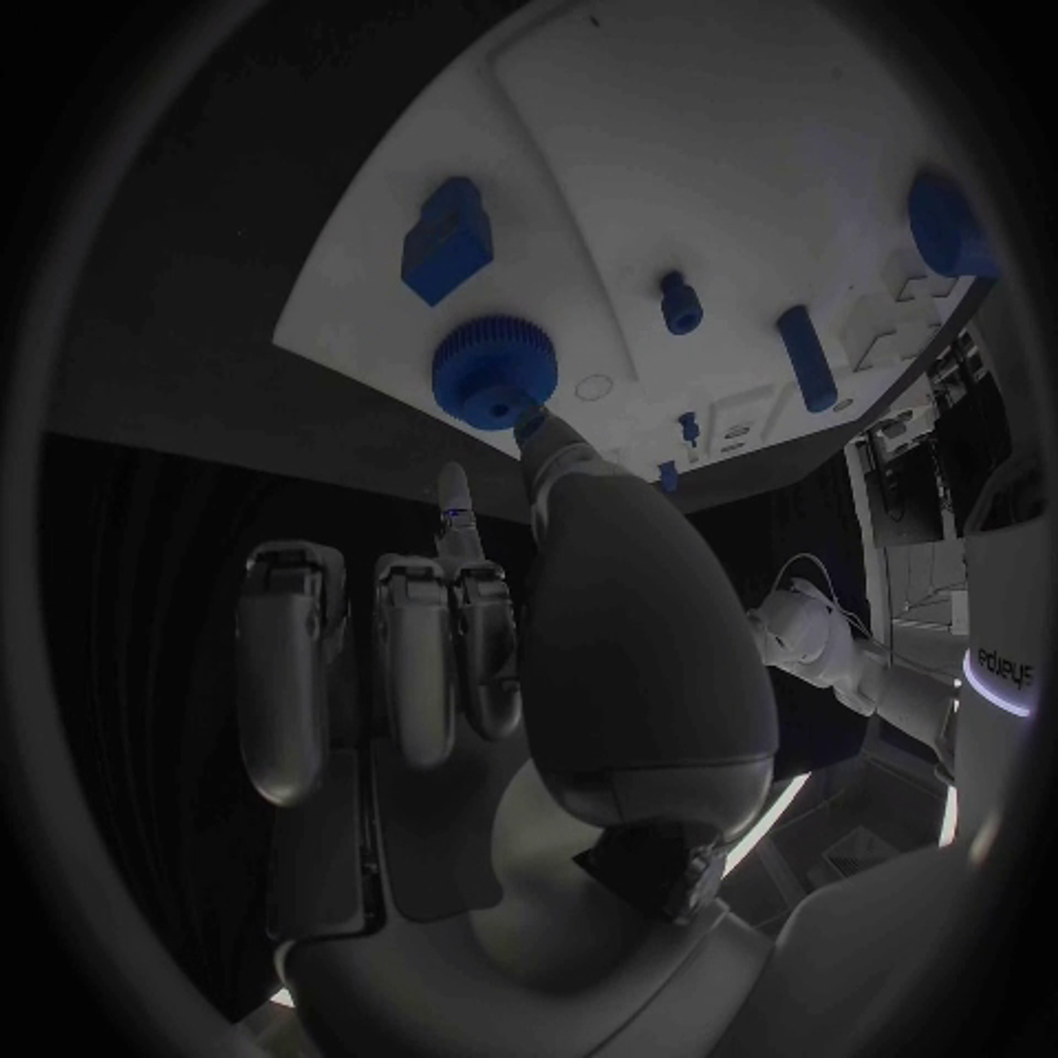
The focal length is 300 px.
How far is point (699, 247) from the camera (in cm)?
6.9
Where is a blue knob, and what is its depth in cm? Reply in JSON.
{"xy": [682, 309], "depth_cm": 7.8}
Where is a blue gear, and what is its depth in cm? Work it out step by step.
Position in the image: (490, 369)
Edge pixels: (494, 316), (494, 428)
Size in the image = 428 − 316 = 112 px
Real size ≈ 4.4 cm
Depth = focal length × real size / size in the image = 300 × 4.4 / 112 = 11.8 cm
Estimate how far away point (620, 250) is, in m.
0.07
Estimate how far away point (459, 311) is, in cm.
10.5
